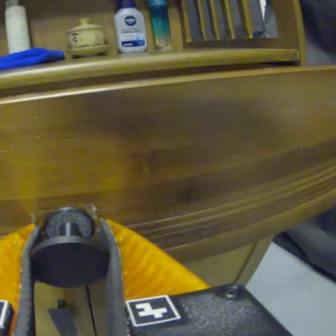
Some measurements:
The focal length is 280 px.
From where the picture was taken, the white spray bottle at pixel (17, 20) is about 382 millimeters away.
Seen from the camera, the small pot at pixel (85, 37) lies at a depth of 415 millimeters.
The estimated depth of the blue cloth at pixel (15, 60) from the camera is 345 millimeters.
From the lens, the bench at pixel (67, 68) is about 197 millimeters away.
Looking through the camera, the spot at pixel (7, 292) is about 76 millimeters away.
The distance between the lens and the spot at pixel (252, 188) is 175 millimeters.
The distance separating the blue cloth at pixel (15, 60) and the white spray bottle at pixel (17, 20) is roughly 135 millimeters.
